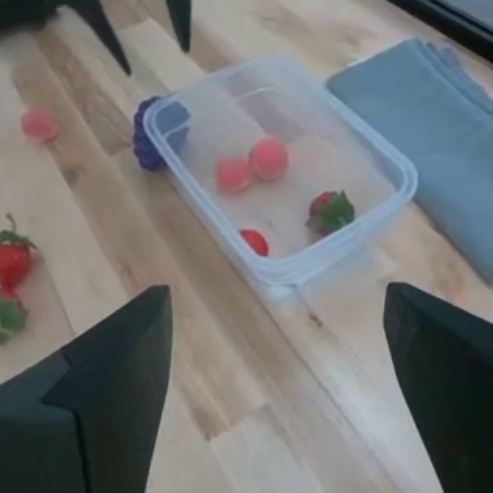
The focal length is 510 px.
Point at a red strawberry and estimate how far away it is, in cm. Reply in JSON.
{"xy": [332, 210], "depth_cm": 36.0}
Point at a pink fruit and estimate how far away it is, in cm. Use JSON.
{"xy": [269, 156], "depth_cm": 41.0}
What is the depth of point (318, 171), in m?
0.424
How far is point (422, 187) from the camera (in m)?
0.391
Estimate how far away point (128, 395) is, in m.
0.074
